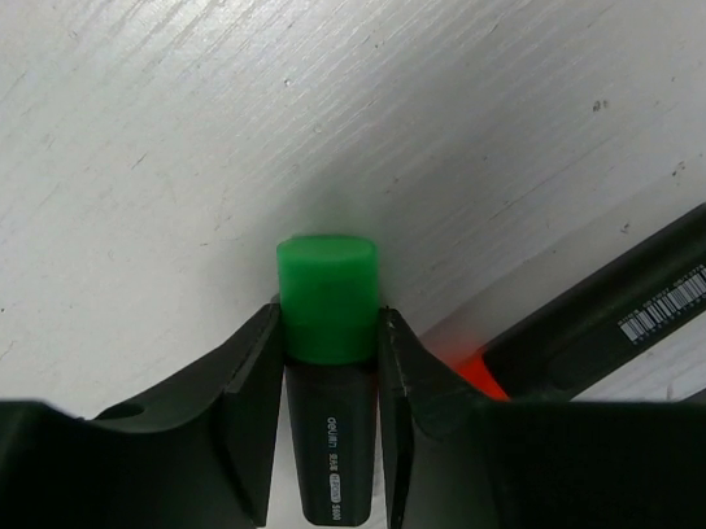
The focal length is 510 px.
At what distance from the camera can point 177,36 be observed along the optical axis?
0.381 feet

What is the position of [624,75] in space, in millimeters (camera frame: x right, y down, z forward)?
(64, -44, 119)

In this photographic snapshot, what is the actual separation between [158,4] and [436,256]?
0.301 ft

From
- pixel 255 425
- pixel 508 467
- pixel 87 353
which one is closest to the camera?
pixel 508 467

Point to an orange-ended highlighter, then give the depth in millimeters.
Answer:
(619, 315), 134 millimeters

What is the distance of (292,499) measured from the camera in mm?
188

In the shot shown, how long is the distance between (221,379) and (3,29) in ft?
0.319

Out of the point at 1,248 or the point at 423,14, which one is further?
the point at 1,248

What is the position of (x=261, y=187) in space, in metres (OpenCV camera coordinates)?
(-0.024, -0.020, 0.133)

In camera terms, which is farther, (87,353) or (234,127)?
(87,353)

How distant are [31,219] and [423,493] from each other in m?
0.129

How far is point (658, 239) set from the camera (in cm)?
13.4

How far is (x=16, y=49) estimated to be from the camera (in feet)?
0.386

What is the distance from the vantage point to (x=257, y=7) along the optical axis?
113 mm

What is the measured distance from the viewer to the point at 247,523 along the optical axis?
10.3 cm

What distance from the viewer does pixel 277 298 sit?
0.486ft

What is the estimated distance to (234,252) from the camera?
14.1cm

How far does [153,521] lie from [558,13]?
123mm
